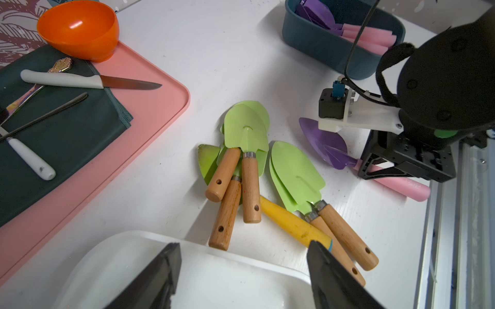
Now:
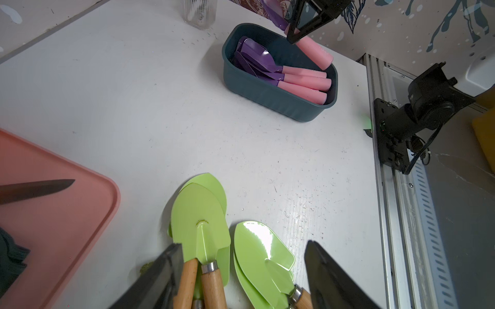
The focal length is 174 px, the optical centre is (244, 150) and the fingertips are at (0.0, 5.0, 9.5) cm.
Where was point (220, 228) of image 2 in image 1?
[260, 137]
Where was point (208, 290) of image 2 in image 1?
[246, 167]
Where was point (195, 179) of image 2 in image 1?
[245, 102]
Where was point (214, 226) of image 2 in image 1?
[257, 134]
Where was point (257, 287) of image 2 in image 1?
[287, 187]
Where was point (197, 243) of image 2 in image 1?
[242, 139]
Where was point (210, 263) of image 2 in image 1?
[250, 152]
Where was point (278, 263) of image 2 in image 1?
[308, 182]
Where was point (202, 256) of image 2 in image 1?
[245, 148]
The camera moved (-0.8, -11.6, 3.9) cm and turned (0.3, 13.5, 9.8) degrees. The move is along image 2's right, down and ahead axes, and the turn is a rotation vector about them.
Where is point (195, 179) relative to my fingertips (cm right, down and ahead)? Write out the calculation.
In image 1: (245, 102)
Lens distortion: small, but non-square pixels can throw off triangulation
Estimated depth ≈ 27.1 cm
Right of the camera ≈ -7.6 cm
Down from the camera ≈ 4.2 cm
From the fingertips = (right, down, depth) - fingertips = (-7.6, 4.2, 27.1) - (0.0, 5.0, 9.5) = (-7.6, -0.8, 17.6) cm
Between the fingers? no
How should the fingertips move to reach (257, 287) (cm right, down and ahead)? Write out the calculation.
In image 1: (287, 187)
Lens distortion: small
With the camera's turn undone = (287, 187) rotated by (-0.3, -13.5, -9.8) degrees = (251, 183)
Shift in y = 183 - 287 = -104 px
Pixels from centre = 183 - 150 = 33 px
Depth = (focal length * move down - pixels from centre * move ahead) / shift = (174 * (-11.6) - 33 * 3.9) / (-104) = (-2018.4 - 128.7) / (-104) = -2147.1 / (-104) = 20.6 cm
Right of the camera ≈ 1.5 cm
Down from the camera ≈ 15.2 cm
From the fingertips = (right, down, depth) - fingertips = (1.5, 15.2, 20.6) - (0.0, 5.0, 9.5) = (1.5, 10.2, 11.1) cm
Between the fingers? no
